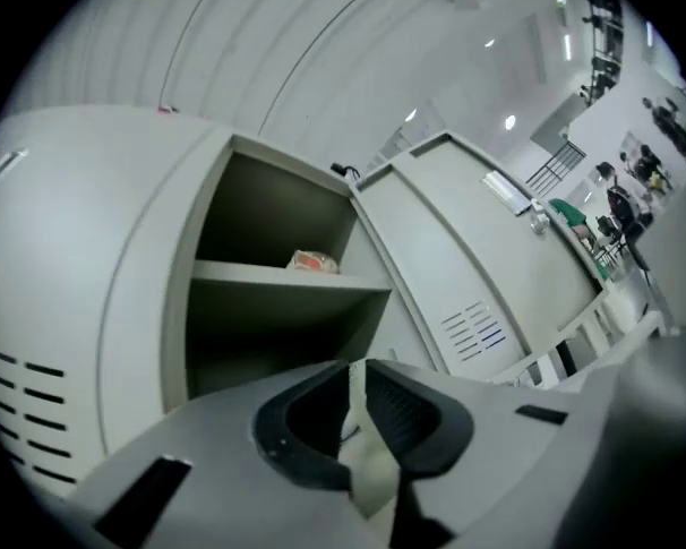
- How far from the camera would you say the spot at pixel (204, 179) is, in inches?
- 4.8 inches.
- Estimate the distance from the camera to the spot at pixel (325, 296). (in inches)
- 9.4 inches.
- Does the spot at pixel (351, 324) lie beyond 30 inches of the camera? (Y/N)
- N.
